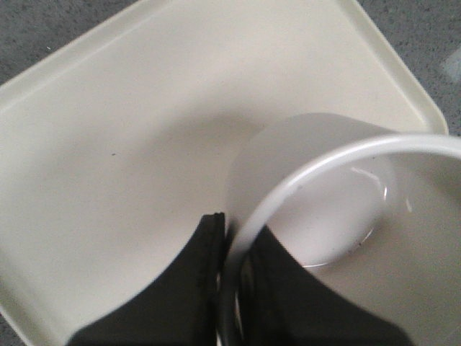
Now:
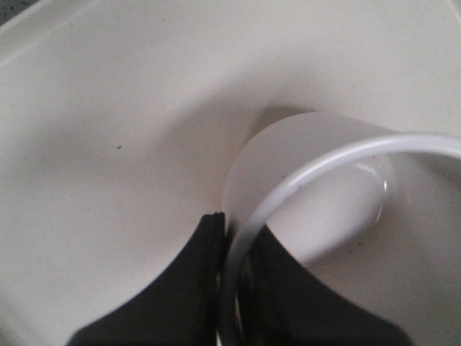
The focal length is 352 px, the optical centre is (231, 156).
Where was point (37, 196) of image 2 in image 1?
[54, 191]
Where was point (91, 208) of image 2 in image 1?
[95, 200]
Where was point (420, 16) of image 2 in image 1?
[342, 55]
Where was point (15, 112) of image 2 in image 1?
[40, 129]
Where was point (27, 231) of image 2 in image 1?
[45, 218]
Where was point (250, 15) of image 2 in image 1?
[214, 57]
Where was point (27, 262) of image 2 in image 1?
[45, 242]
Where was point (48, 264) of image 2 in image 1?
[61, 244]
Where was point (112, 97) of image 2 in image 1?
[111, 117]
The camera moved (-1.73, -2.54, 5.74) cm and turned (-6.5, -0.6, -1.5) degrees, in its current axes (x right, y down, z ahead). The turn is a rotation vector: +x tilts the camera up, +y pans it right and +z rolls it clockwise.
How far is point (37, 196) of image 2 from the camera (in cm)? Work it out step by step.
Same point in image 1: (54, 191)
Lens distortion: small
With the camera's turn undone = (54, 191) rotated by (6.5, 0.6, 1.5) degrees = (59, 146)
Parallax in y = 146 - 196 = -50 px
Pixels from centre = 146 - 156 = -10 px
Depth = (focal length × move down - pixels from centre × move ahead) / parallax = (352 × (-2.54) - (-10) × 5.74) / (-50) = (-894.08 - (-57.4)) / (-50) = -836.68 / (-50) = 16.7 cm
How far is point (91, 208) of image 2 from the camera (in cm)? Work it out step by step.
Same point in image 1: (95, 200)
Lens distortion: small
With the camera's turn undone = (95, 200) rotated by (6.5, 0.6, 1.5) degrees = (100, 156)
Parallax in y = 156 - 208 = -52 px
Pixels from centre = 156 - 156 = 0 px
Depth = (focal length × move down - pixels from centre × move ahead) / parallax = (352 × (-2.54) - 0 × 5.74) / (-52) = (-894.08 - 0) / (-52) = -894.08 / (-52) = 17.2 cm
